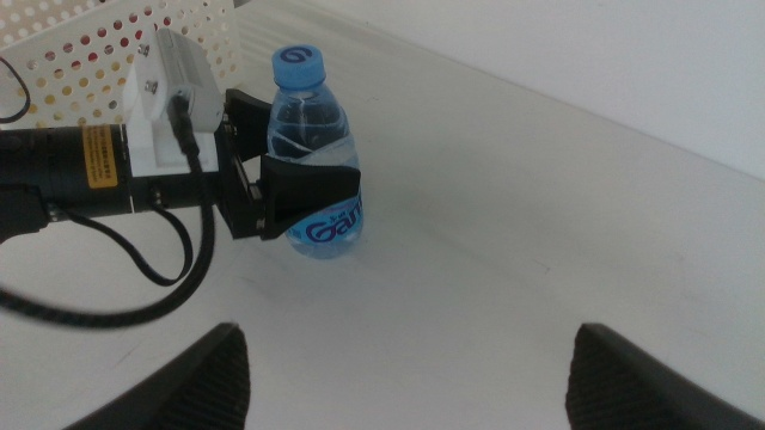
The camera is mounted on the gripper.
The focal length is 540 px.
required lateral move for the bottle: left
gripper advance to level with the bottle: 24 cm
